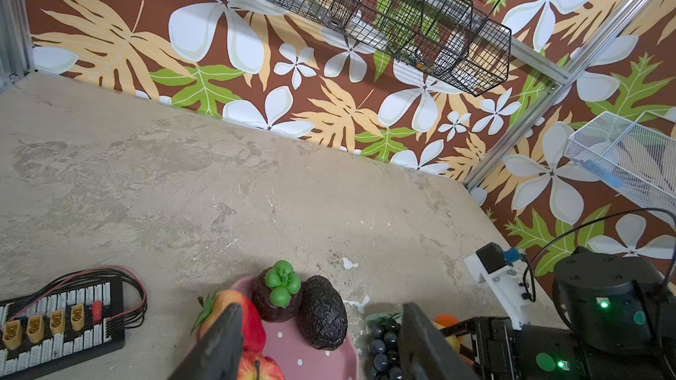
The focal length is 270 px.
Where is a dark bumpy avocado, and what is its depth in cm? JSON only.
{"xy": [322, 320], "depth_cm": 31.1}
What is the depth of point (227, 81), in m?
0.606
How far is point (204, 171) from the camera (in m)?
0.482
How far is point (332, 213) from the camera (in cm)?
54.3
